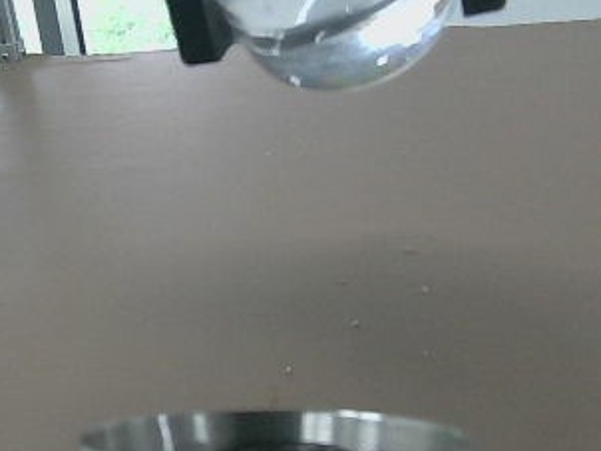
What's the distance from my viewpoint to the surface at (462, 372)?
Answer:
21 in
So how far away from us is the surface at (518, 241) in this picture?
Answer:
26 in
In this picture, how far from the camera is the surface at (580, 408)?
Answer:
19 in
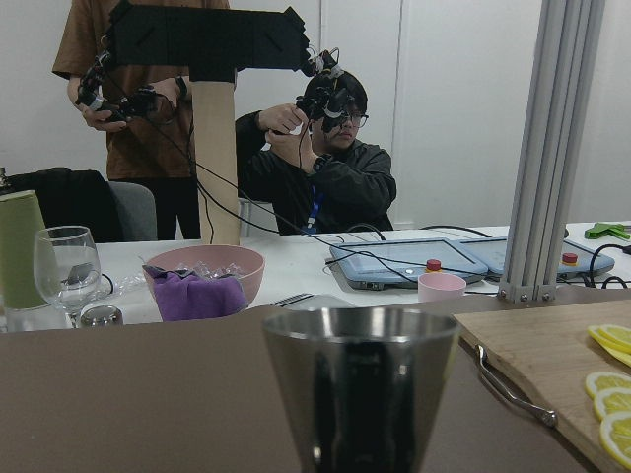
What's the distance from my viewpoint to the surface at (60, 261)?
Answer:
22 in
So how far away from us is the surface at (474, 68) in this picture?
Answer:
100 in
In this picture, how far from the camera is the surface at (127, 112)?
Answer:
46 in
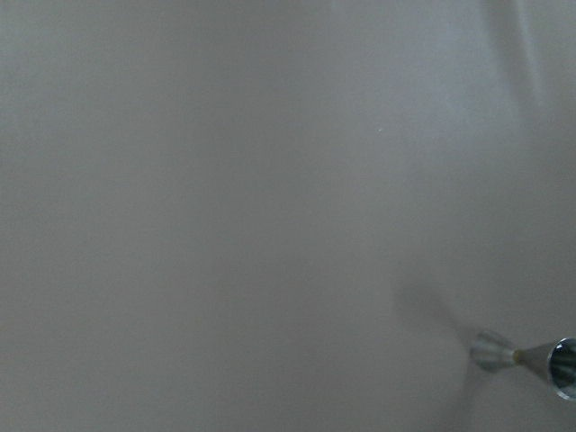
What's the distance from my viewpoint to the surface at (39, 351)?
Answer:
16 in
So how far away from us is the surface at (197, 301) in this picture?
Answer:
17 in
In this picture, how far from the camera is the surface at (151, 325)?
Answer:
16 in
